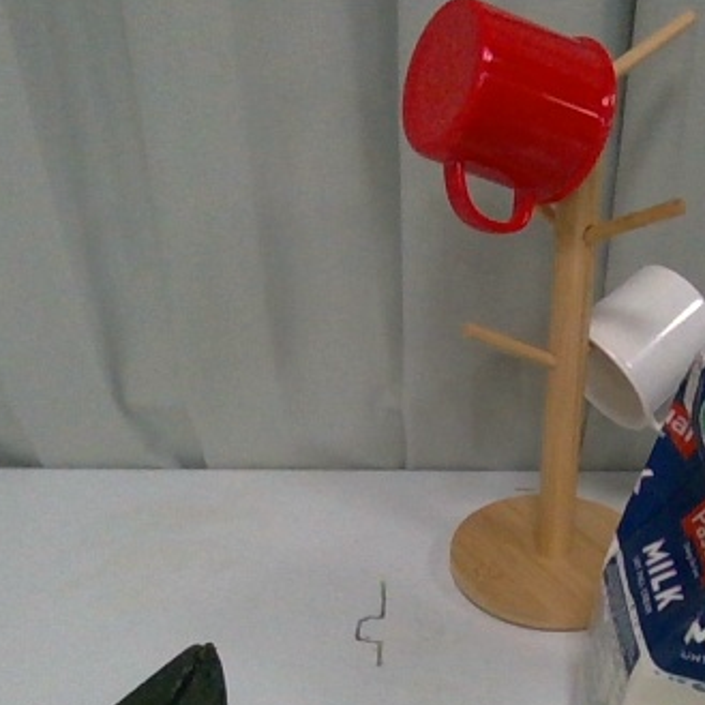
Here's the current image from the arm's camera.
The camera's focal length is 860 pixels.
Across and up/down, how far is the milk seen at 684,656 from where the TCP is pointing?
right 6.2 cm; down 13.4 cm
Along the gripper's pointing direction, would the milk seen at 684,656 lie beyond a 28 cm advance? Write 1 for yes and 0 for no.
0
